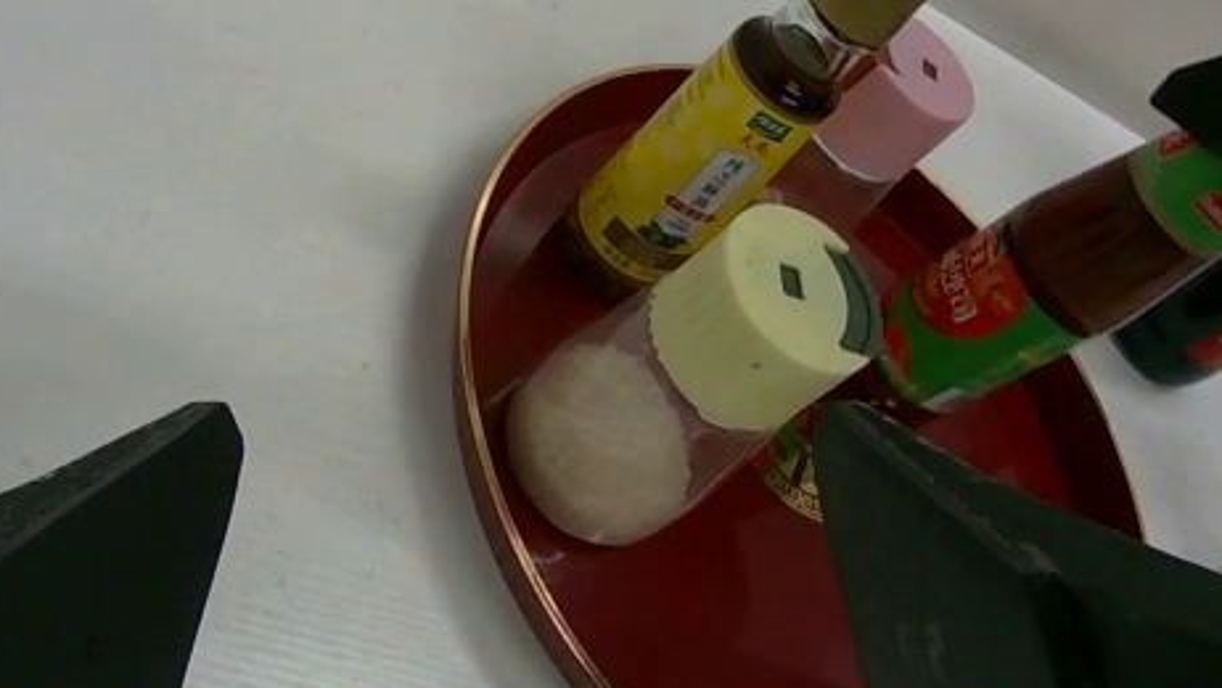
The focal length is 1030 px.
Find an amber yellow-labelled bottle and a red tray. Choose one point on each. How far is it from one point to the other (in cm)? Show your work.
Amber yellow-labelled bottle: pixel (752, 104), depth ≈ 28.6 cm
Red tray: pixel (699, 639), depth ≈ 31.0 cm
Gap in the image plane ≈ 15.6 cm
Depth gap = 31.0 − 28.6 = 2.4 cm
Straight-line distance = √(gap in the image plane² + depth gap²) = √(15.6² + 2.4²) = 15.8 cm
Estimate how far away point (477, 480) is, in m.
0.288
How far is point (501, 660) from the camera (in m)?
0.281
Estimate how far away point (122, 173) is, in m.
0.298
